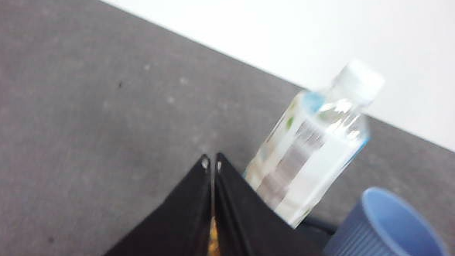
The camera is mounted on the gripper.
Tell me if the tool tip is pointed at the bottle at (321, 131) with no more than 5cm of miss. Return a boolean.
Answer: false
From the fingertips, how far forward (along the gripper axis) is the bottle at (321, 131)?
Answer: roughly 11.8cm
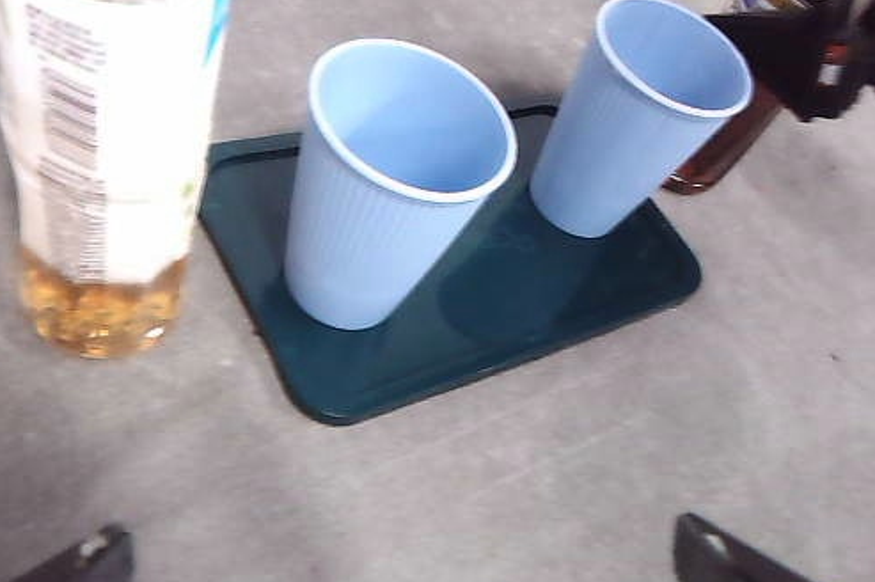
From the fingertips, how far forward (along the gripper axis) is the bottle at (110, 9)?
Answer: roughly 11.0cm
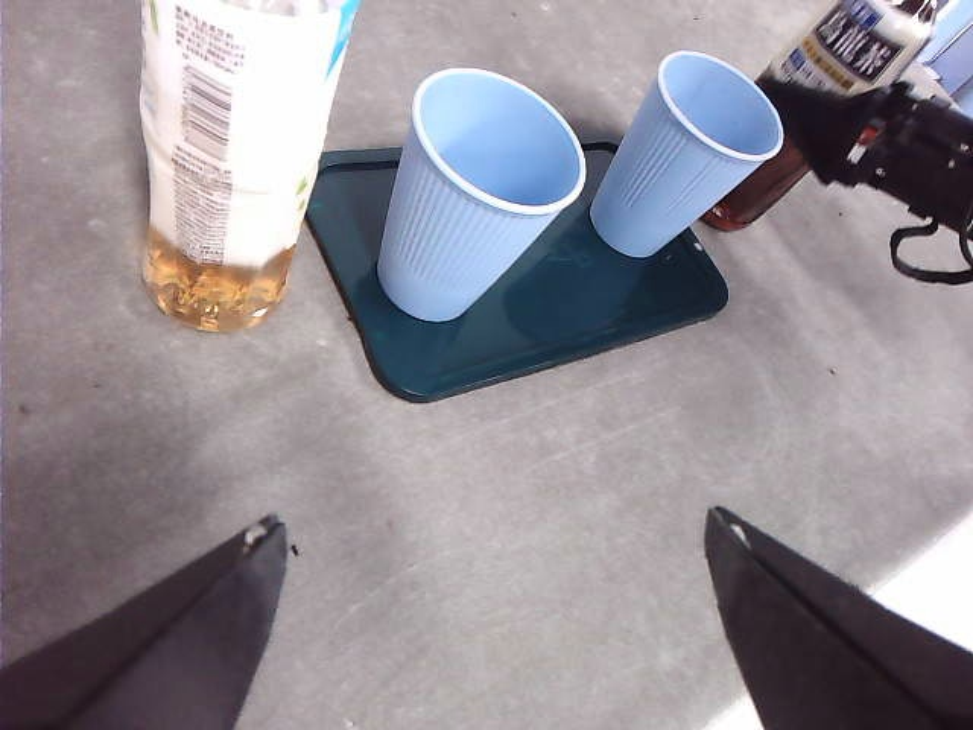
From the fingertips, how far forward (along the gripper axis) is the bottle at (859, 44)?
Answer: roughly 32.9cm
